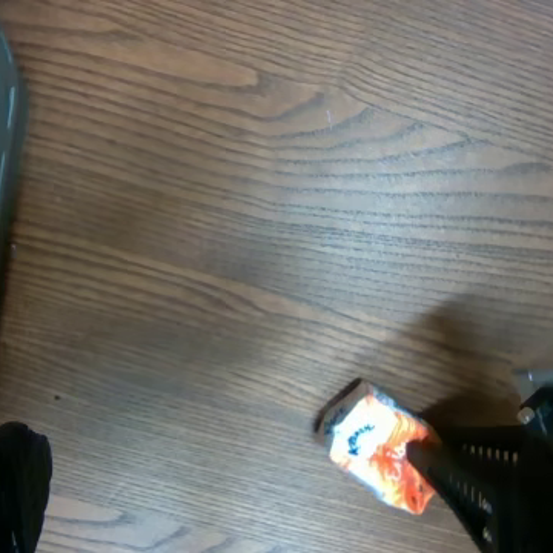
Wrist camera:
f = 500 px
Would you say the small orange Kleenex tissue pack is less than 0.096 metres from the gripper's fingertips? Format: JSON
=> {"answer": false}
